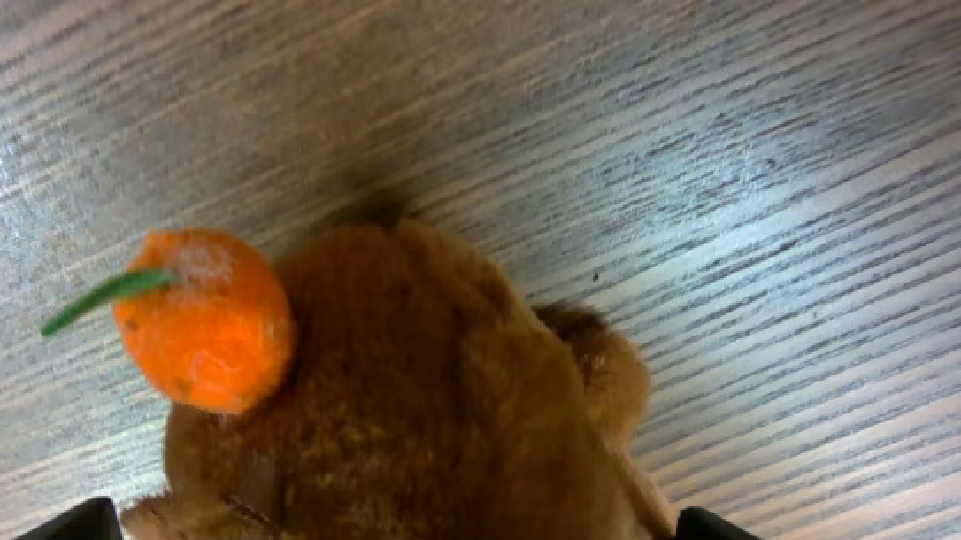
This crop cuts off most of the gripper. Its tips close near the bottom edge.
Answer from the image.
Operator: How far is the brown plush from my fingertips (meters)? Return JSON.
Robot: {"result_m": 0.023}
Operator: Looking down from my wrist, is the orange ball off to my left? Return JSON.
Robot: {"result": true}
Operator: If I want the jaws centered on the orange ball vertically in the wrist view, how far up or down do I go (meters)? Return JSON. Positive means down.
Robot: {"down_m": -0.039}
